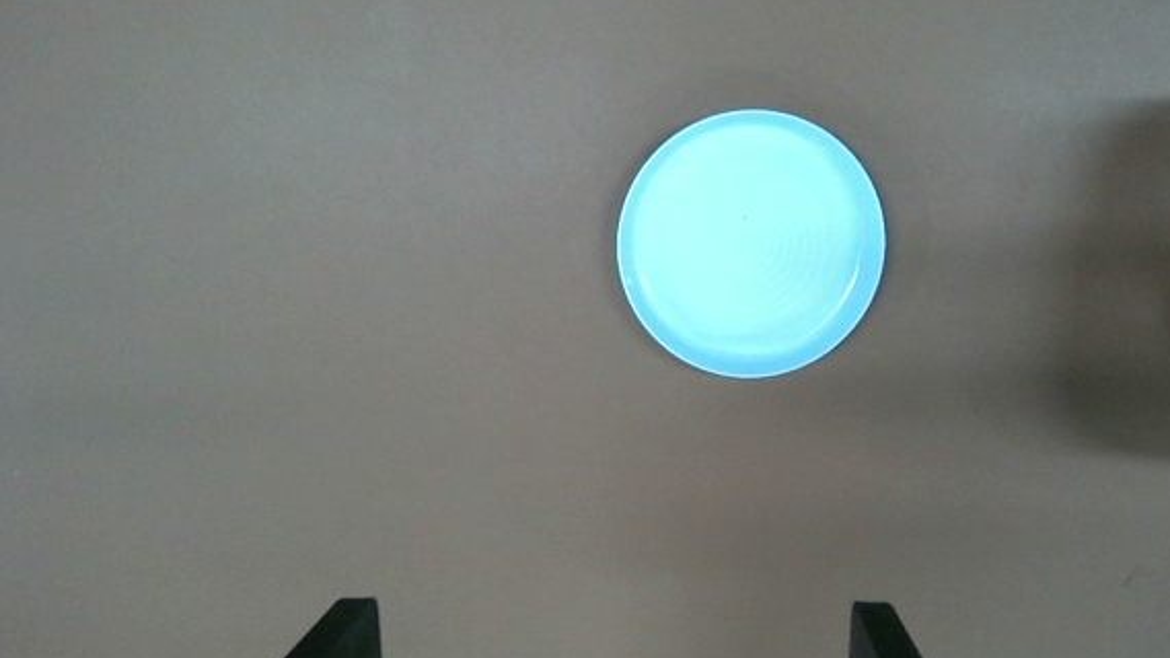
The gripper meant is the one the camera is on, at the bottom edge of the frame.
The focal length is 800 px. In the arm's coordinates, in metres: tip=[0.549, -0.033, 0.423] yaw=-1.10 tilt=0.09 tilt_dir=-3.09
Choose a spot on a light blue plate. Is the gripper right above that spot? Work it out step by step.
Light blue plate: pixel (751, 233)
Going straight down, the gripper lands at: (671, 334)
Offset right in the picture ≈ 0.058 m
Offset up in the picture ≈ 0.072 m
Picture right, in the arm's axes = (cos(yaw), sin(yaw)) = (cos(-1.10), sin(-1.10)) = (0.454, -0.891)
Picture up, in the arm's axes = (-sin(yaw), cos(yaw)) = (0.891, 0.454)
Move = offset right × picture right + offset up × picture up = 0.058 × (0.454, -0.891) + 0.072 × (0.891, 0.454) = (0.090, -0.019) m
Goal = tip + move = (0.549, -0.033) + (0.090, -0.019) = (0.639, -0.052) m
Distance to move = √(0.090² + (-0.019)²) = 0.092 m
Lined up (within 0.02 m)? 0.092 ≥ 0.02, so no
